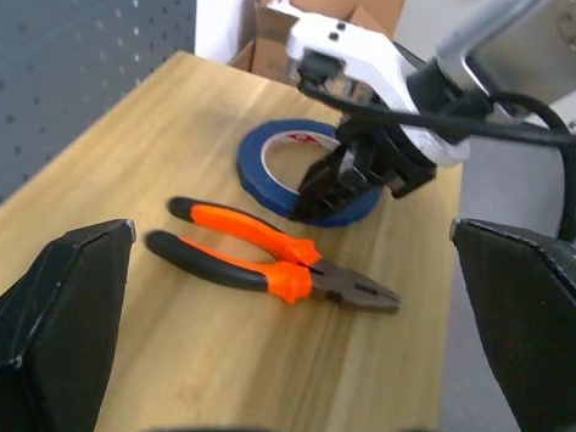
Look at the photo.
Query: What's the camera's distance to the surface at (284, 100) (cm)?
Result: 45.3
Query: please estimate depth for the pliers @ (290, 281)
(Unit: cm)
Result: 28.8
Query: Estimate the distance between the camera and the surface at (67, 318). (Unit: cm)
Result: 6.8
